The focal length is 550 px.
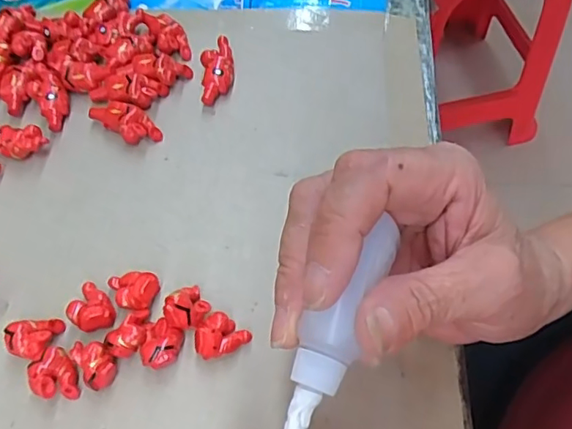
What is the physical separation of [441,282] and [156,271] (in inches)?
5.63

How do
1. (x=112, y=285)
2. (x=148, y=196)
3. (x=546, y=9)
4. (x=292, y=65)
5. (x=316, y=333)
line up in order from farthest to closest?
(x=546, y=9) → (x=292, y=65) → (x=148, y=196) → (x=112, y=285) → (x=316, y=333)

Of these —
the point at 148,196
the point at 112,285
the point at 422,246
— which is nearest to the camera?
the point at 422,246

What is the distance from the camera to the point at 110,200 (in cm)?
29.0

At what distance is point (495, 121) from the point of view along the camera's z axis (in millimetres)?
1122

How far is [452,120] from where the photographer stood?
1.12 meters

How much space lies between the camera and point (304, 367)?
178 mm

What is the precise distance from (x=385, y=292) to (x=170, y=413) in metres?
0.12

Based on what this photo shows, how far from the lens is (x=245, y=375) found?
0.798ft

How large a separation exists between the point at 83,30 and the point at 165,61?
62 millimetres

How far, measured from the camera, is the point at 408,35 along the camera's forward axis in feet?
1.17

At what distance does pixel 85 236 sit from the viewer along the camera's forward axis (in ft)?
0.92

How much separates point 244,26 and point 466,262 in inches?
9.21

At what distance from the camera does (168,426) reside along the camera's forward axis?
234 mm

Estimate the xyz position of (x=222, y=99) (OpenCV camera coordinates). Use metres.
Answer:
(-0.037, -0.067, 0.320)

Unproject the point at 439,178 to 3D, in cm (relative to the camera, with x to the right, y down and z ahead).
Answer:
(5.1, -1.2, 18.2)

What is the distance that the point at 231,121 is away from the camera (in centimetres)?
31.5

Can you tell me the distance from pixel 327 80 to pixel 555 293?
17.9 cm

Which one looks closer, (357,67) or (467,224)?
(467,224)

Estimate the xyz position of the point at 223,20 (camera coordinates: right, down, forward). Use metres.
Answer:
(-0.040, -0.126, 0.356)

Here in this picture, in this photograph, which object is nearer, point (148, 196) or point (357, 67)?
point (148, 196)

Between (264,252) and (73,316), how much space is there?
0.09 meters

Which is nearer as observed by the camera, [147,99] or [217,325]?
[217,325]
